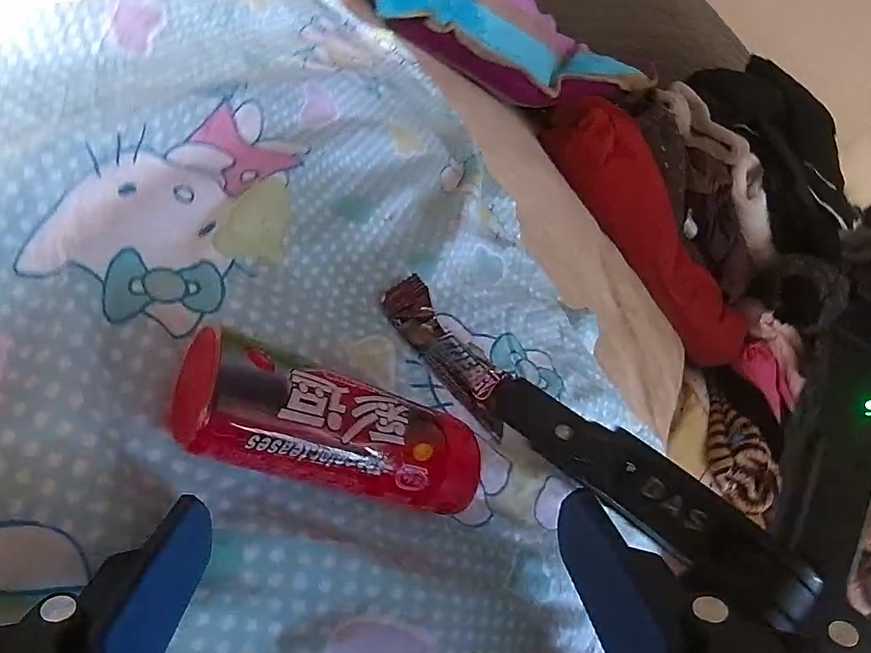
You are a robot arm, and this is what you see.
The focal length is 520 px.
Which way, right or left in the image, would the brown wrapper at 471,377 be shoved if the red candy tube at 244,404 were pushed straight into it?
right

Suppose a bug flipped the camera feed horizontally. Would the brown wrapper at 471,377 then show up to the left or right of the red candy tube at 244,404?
left

